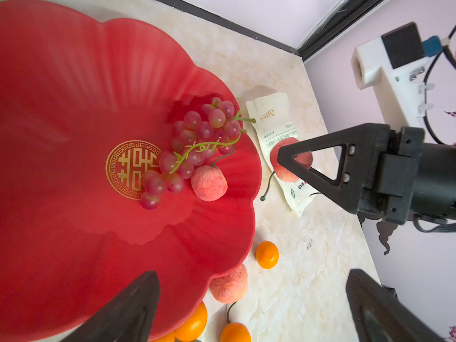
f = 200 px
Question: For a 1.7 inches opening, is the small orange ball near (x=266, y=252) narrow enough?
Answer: yep

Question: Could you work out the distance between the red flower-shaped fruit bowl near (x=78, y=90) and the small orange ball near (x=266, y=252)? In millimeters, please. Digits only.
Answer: 257

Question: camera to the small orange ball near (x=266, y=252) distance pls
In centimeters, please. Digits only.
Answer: 26.5

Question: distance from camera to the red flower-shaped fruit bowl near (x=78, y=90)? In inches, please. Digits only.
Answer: 6.9

